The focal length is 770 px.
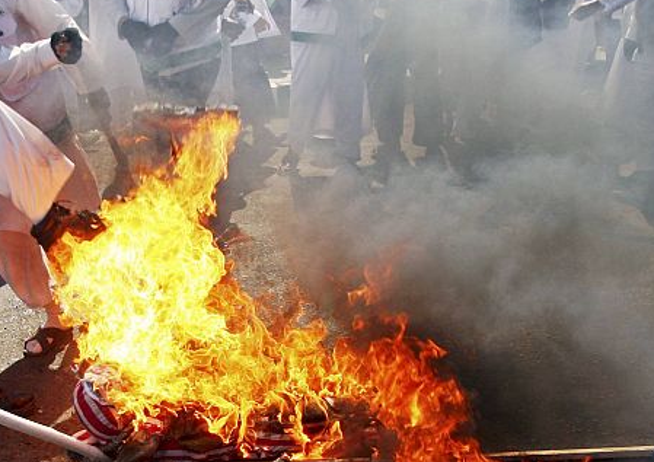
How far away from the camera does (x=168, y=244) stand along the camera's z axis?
4543 millimetres

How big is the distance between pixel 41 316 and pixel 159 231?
1535 mm

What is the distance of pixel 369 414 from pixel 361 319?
4.38 feet

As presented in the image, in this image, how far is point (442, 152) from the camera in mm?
8987

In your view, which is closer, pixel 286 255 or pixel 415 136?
pixel 286 255

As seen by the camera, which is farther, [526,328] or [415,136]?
[415,136]

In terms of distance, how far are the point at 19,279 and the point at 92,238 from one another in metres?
0.71

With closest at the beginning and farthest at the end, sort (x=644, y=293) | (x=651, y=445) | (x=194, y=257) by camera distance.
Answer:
1. (x=651, y=445)
2. (x=194, y=257)
3. (x=644, y=293)

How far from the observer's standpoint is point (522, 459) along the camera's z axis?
11.4ft

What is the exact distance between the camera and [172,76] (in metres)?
7.17

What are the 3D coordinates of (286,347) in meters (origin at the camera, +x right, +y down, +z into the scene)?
(-0.22, 0.63, 4.13)

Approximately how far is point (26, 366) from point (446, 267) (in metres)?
3.05

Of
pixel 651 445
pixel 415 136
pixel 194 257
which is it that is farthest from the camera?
pixel 415 136

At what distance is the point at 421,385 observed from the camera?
4039mm

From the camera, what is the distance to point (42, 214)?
425 cm

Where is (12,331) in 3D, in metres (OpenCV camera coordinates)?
(-2.20, 0.71, 5.36)

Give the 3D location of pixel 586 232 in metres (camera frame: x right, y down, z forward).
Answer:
(2.16, 0.02, 6.47)

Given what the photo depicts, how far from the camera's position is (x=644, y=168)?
7.61m

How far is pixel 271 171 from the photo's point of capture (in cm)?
854

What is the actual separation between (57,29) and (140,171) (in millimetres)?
1265

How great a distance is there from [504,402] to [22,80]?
3.45m

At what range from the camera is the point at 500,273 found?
227 inches
